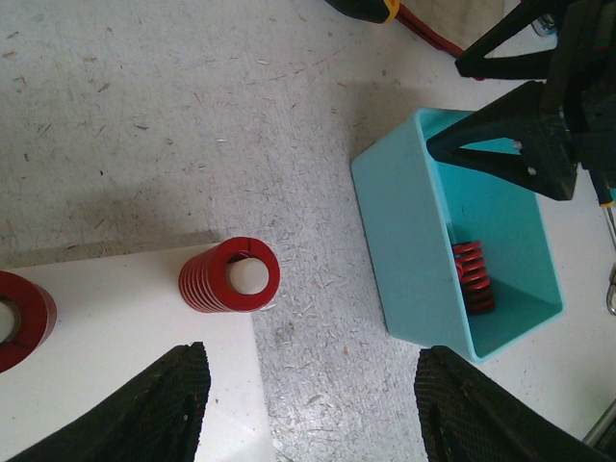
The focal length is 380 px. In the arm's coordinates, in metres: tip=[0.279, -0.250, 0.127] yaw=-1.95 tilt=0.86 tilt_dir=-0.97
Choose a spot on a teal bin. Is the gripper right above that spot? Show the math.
Teal bin: pixel (423, 260)
Where the gripper would land: (203, 347)
Offset right in the picture ≈ 0.114 m
Offset up in the picture ≈ 0.046 m
Picture right, in the arm's axes = (cos(yaw), sin(yaw)) = (cos(-1.95), sin(-1.95)) = (-0.370, -0.929)
Picture up, in the arm's axes = (-sin(yaw), cos(yaw)) = (0.929, -0.370)
Move = offset right × picture right + offset up × picture up = 0.114 × (-0.370, -0.929) + 0.046 × (0.929, -0.370) = (0.001, -0.123) m
Goal = tip + move = (0.279, -0.250) + (0.001, -0.123) = (0.280, -0.373) m
Length of the move = √(0.001² + (-0.123)²) = 0.123 m
Lined up (within 0.02 m)? 0.123 ≥ 0.02, so no
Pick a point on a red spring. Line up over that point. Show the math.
Red spring: pixel (229, 275)
Where the gripper would land: (203, 347)
Offset right in the picture ≈ -0.007 m (measured parallel to the ground, though from here the point appears right of the landing spot)
Offset up in the picture ≈ 0.028 m
Picture right, in the arm's axes = (cos(yaw), sin(yaw)) = (cos(-1.95), sin(-1.95)) = (-0.370, -0.929)
Picture up, in the arm's axes = (-sin(yaw), cos(yaw)) = (0.929, -0.370)
Move = offset right × picture right + offset up × picture up = -0.007 × (-0.370, -0.929) + 0.028 × (0.929, -0.370) = (0.029, -0.004) m
Goal = tip + move = (0.279, -0.250) + (0.029, -0.004) = (0.308, -0.254) m
Length of the move = √(0.029² + (-0.004)²) = 0.029 m
Lined up already (within 0.02 m)? 0.029 ≥ 0.02, so no
